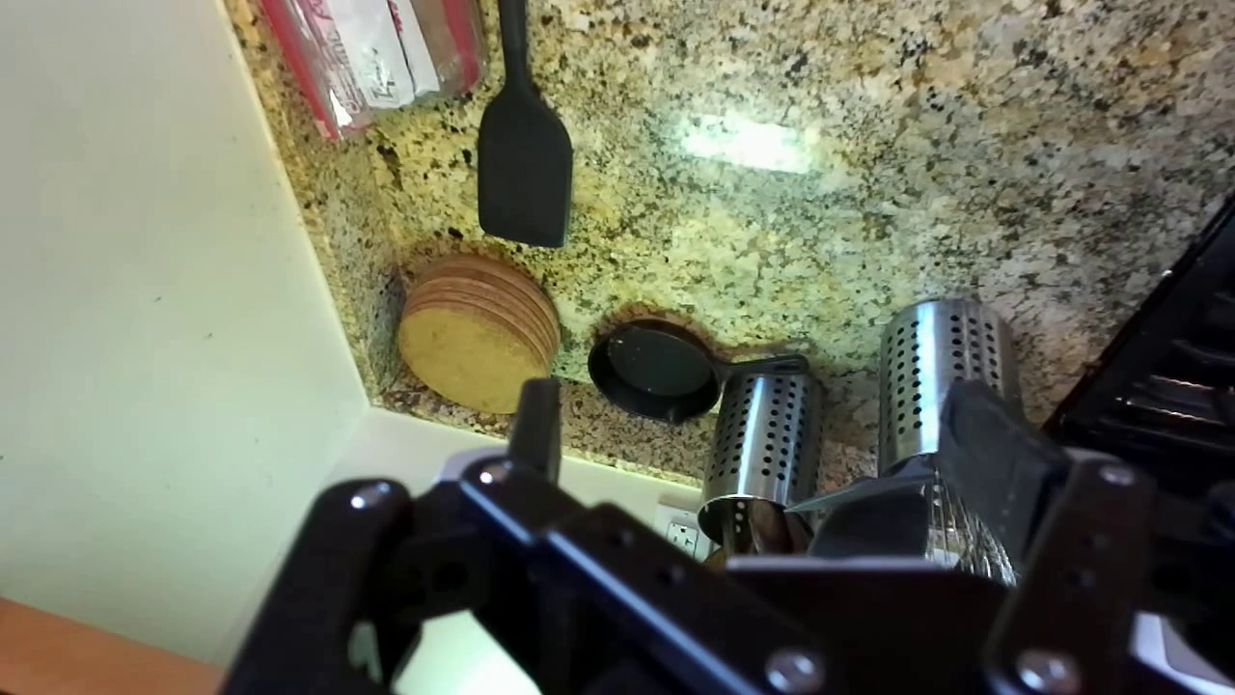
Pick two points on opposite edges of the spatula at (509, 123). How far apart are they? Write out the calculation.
Real span ≈ 7.9 cm
Edge pixels: (480, 123), (562, 123)
Span in the image = 562 - 480 = 82 px
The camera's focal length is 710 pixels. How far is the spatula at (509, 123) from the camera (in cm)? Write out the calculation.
Depth = focal length · real span / span in the image = 710 · 7.9 / 82 = 68.4 cm
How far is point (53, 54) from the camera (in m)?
0.417
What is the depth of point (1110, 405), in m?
0.689
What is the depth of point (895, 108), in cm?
55.5
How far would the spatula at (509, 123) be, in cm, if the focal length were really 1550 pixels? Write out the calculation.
Depth = focal length · real span / span in the image = 1550 · 7.9 / 82 = 149.3 cm
